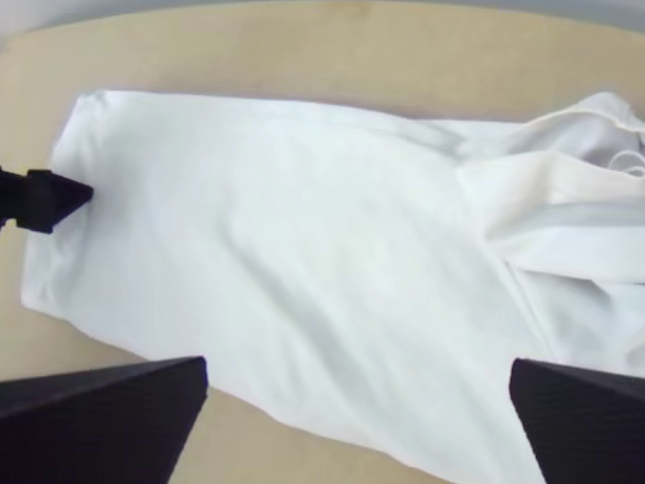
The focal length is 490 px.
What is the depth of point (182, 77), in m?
0.394
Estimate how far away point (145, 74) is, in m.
0.412
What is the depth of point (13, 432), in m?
0.046
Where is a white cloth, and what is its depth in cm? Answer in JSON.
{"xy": [355, 250], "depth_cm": 29.3}
